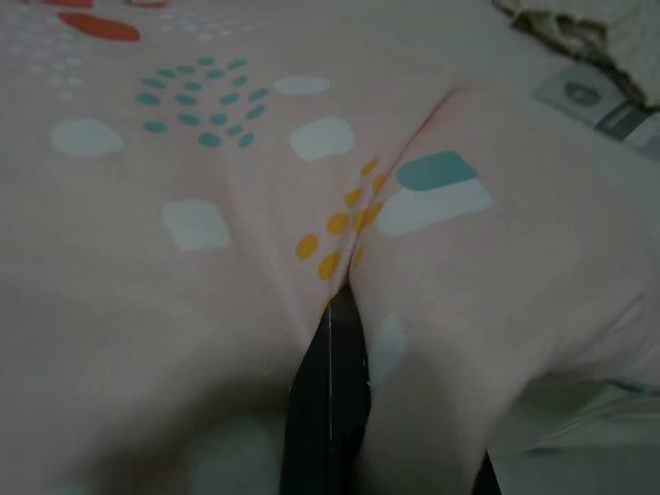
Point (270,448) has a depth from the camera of 8.1 centimetres.
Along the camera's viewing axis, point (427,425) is 6.0 centimetres out.
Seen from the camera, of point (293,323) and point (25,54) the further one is point (25,54).
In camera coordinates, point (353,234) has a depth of 9.7 centimetres.
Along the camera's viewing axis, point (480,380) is 6.1 centimetres out.
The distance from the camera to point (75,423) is 7.3 centimetres.
